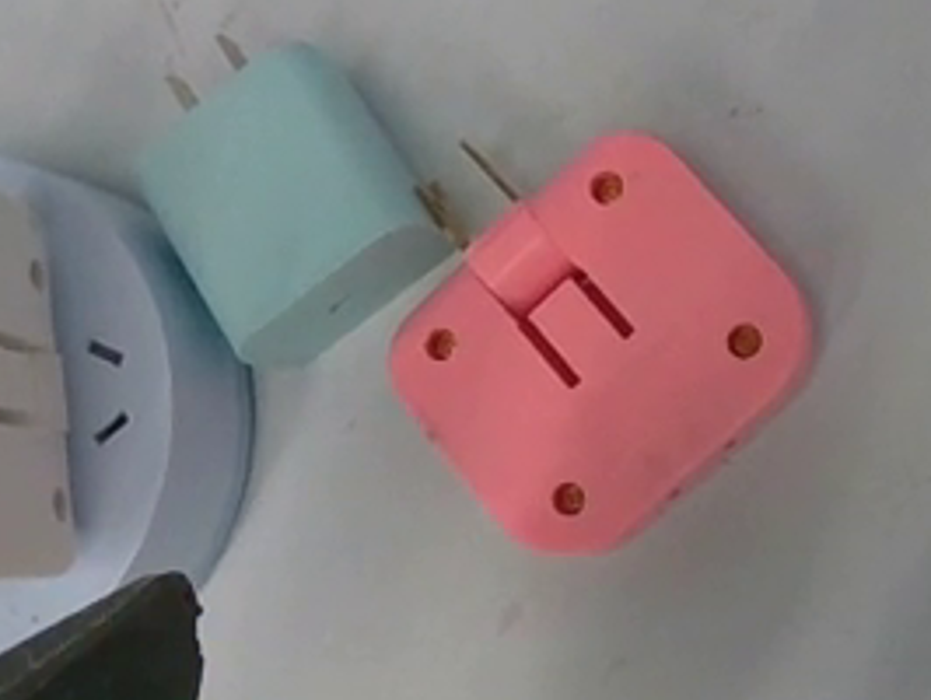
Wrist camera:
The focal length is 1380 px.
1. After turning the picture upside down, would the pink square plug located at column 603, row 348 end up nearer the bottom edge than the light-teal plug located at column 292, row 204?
No
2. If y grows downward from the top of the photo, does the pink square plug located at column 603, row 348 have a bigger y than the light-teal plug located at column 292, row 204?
Yes
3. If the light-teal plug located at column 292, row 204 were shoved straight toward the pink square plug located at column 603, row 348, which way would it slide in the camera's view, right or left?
Right
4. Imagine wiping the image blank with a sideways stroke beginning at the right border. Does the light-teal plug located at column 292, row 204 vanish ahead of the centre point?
No
